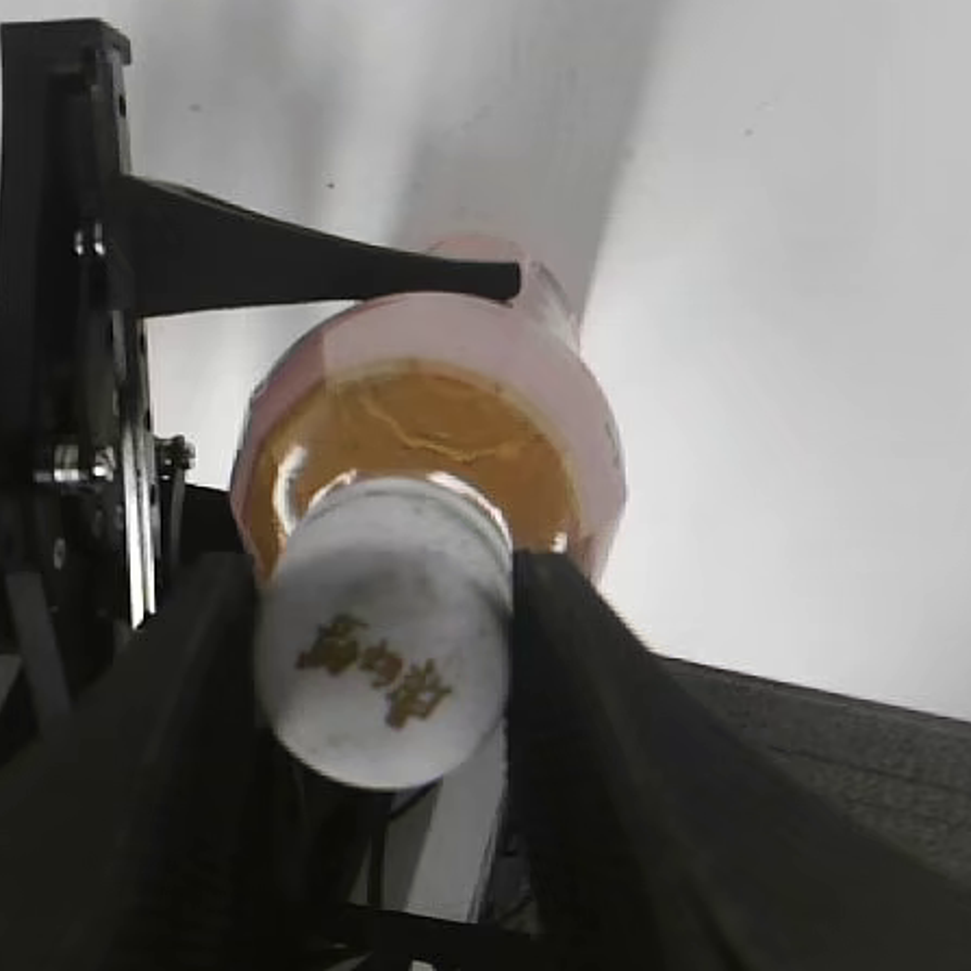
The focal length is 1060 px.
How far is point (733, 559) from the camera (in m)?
0.33
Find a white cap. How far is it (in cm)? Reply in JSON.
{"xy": [387, 596], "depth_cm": 11.3}
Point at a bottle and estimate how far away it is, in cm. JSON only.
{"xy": [431, 437], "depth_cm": 14.8}
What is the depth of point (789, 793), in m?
0.07
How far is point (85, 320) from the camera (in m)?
0.19
